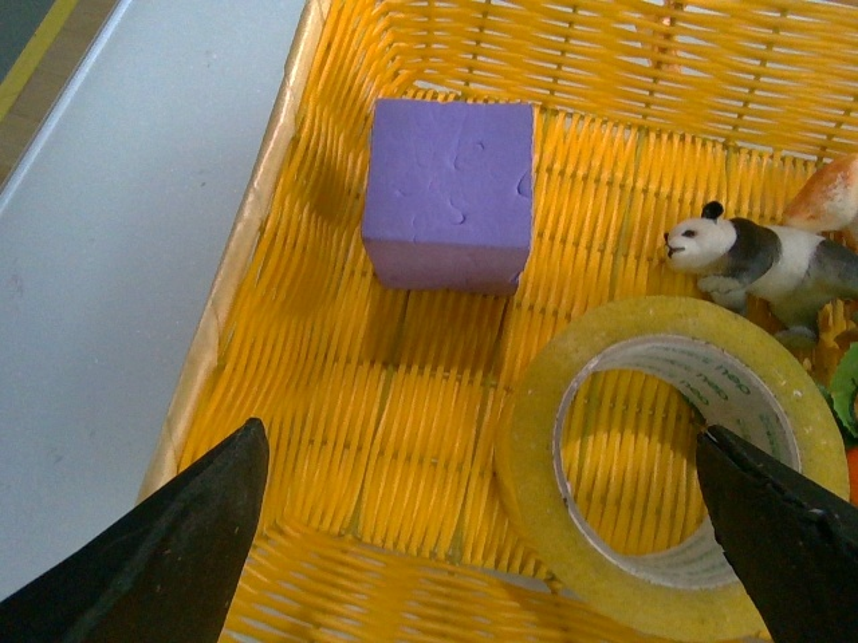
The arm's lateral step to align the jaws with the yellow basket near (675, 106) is 10.8 cm to the right.
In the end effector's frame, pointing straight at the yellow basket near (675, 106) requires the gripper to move up.
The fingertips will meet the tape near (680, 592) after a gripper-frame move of 6.8 cm to the right, 8.2 cm down and 2.3 cm forward.
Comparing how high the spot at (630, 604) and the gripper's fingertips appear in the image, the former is lower.
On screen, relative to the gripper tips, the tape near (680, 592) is lower.
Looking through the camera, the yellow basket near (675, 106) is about 25.1 cm away.
